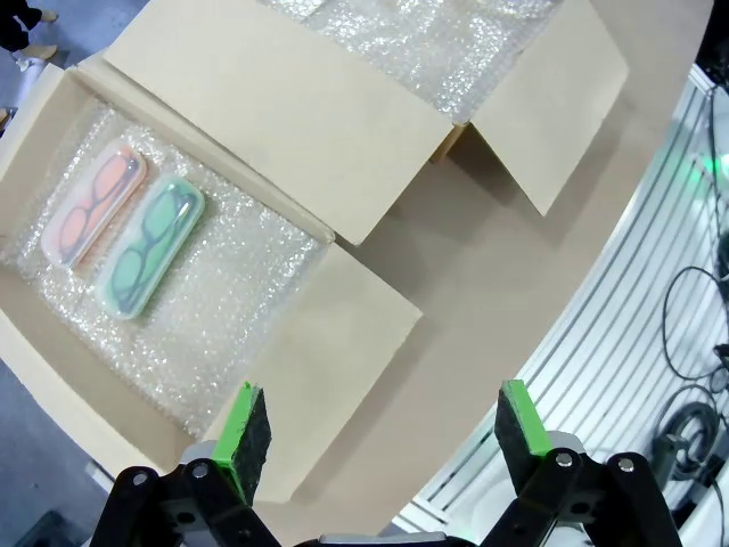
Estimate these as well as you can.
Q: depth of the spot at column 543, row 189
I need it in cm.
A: 36.8cm
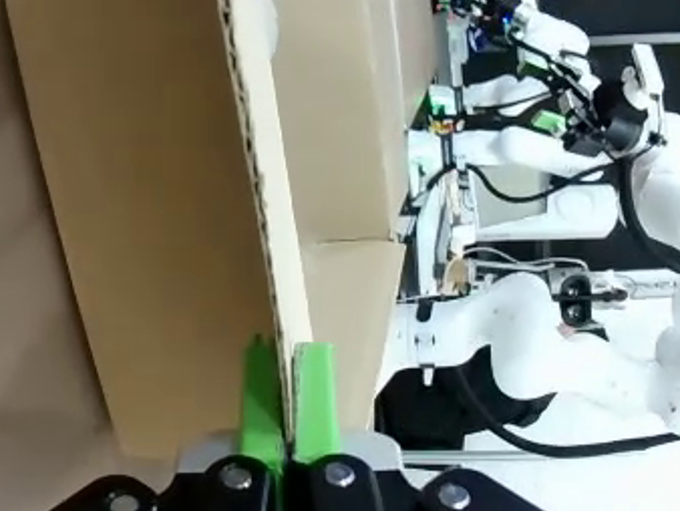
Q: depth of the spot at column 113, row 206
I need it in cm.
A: 24.2cm
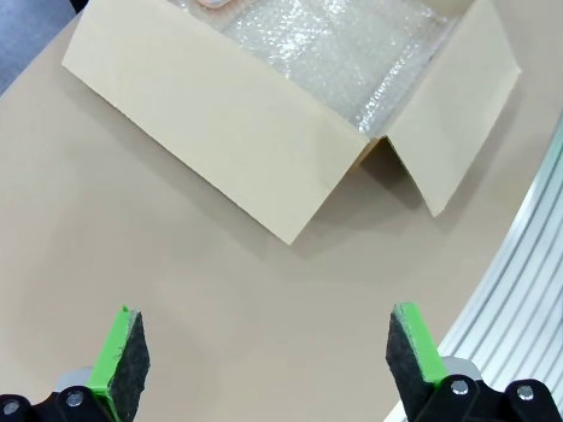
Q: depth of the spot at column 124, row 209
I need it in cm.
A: 44.8cm
